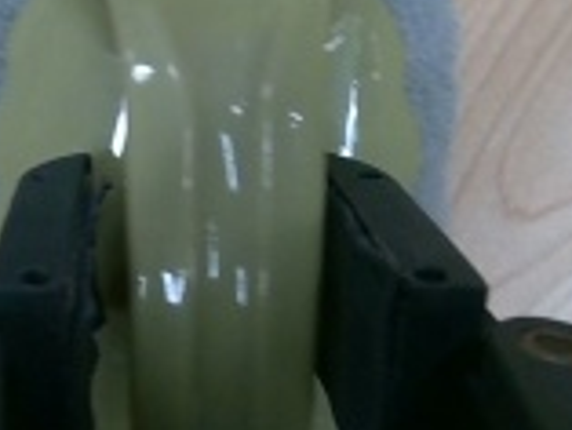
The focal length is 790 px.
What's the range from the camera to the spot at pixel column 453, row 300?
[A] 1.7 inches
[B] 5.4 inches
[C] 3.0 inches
C
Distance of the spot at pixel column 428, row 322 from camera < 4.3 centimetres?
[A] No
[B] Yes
A
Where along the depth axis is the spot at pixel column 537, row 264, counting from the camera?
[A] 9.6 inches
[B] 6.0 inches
B
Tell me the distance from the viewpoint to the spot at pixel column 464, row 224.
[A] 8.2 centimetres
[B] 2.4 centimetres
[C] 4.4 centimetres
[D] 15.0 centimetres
D
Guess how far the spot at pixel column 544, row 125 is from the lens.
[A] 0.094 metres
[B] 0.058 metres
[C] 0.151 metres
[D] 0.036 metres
C
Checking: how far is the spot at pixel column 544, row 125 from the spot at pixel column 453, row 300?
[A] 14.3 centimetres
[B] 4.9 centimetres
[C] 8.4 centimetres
C
